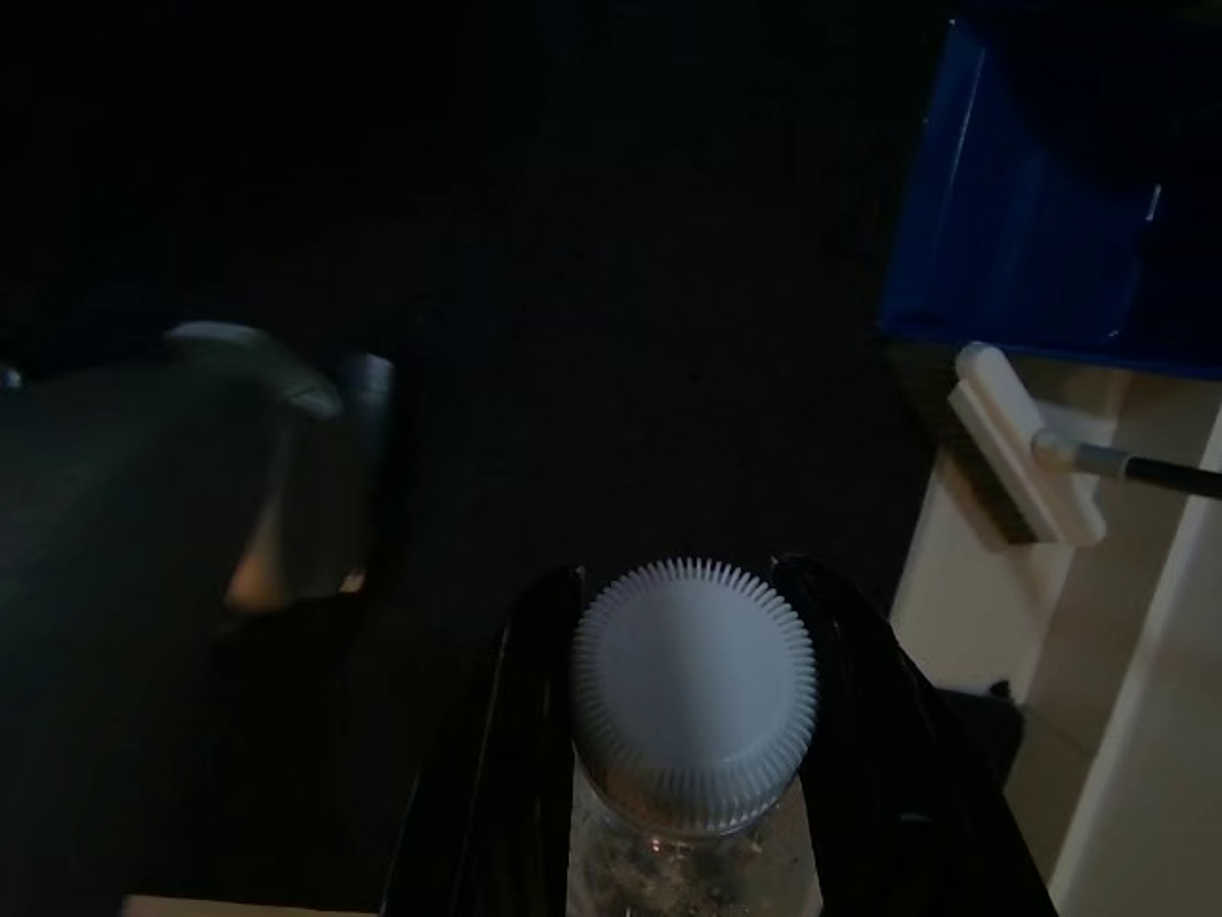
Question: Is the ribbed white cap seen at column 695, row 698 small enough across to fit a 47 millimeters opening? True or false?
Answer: true

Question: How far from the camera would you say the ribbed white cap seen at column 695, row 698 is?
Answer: Estimated at 7.6 centimeters.

